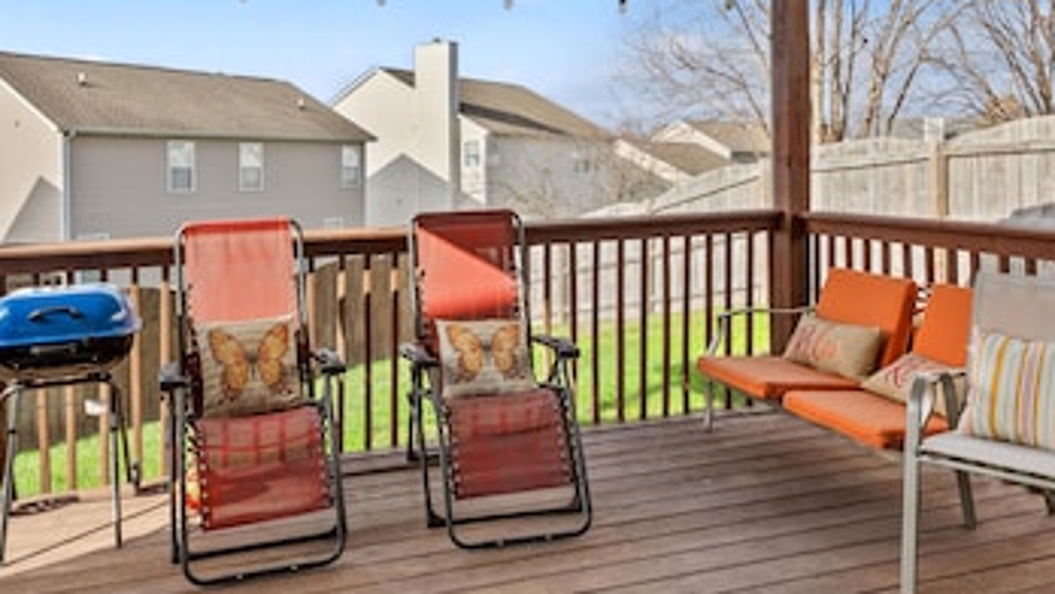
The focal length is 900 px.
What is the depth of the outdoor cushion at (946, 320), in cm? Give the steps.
Endpoints: (942, 283), (942, 367)
Physical span: about 38.0 cm
Apparent span = 367 - 283 = 84 px
Distance from the camera = focal length * physical span / apparent span = 900 * 38.0 / 84 = 407.1 cm
